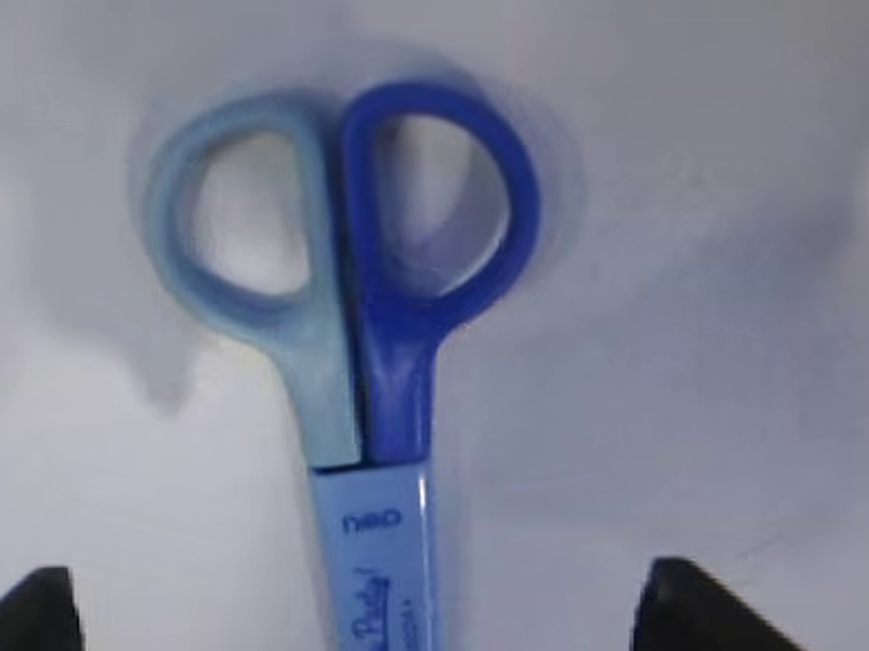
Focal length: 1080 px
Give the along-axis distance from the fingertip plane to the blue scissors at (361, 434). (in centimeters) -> 3.9 centimeters
